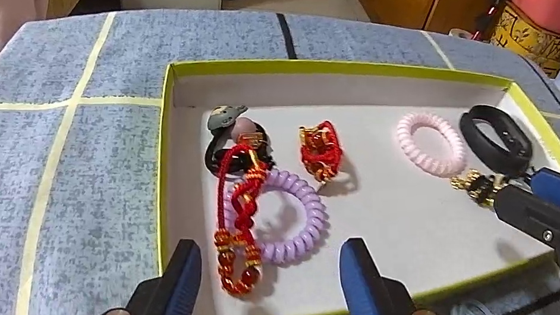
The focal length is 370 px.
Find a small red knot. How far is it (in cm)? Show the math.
Pixel: (320, 152)
Edge pixels: (300, 158), (342, 148)
Size in the image = sqrt((342 - 300)^2 + (158 - 148)^2) = 43 px
Actual size ≈ 2.3 cm
Depth = focal length * actual size / size in the image = 370 * 2.3 / 43 = 19.8 cm
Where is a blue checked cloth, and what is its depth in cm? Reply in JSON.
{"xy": [49, 173], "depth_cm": 17.7}
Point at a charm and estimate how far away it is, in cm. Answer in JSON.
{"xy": [223, 118], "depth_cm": 20.5}
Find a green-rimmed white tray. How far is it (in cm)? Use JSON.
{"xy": [334, 69], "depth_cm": 22.8}
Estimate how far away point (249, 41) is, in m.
0.283
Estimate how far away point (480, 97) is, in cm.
26.2
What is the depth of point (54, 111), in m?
0.208
